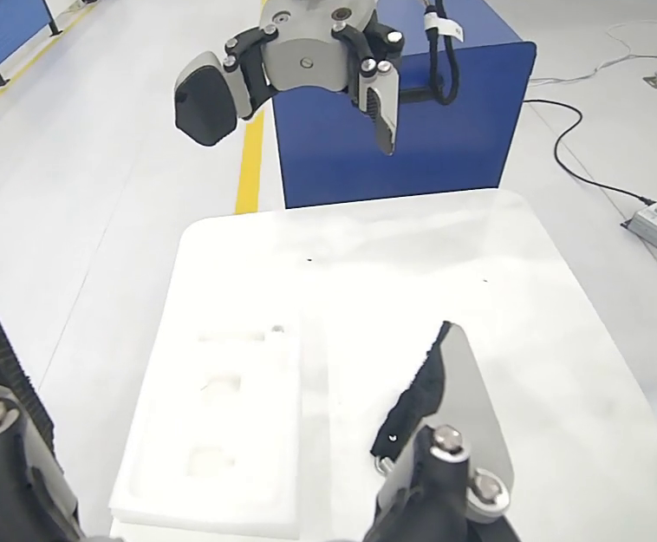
How far off is the spot at (653, 393) from the spot at (488, 114)?
a) 12 inches b) 24 inches
b
Let me check the distance from the spot at (24, 176) to the spot at (569, 164).
a) 53 inches b) 108 inches c) 26 inches d) 219 inches
b
Going by depth from the camera, is the spot at (488, 114) the nearer one relative to the spot at (24, 176)?
a) No b) Yes
b
Quick check: how far is the spot at (547, 346) from the spot at (494, 66)?
a) 62 inches b) 26 inches c) 40 inches d) 17 inches
d
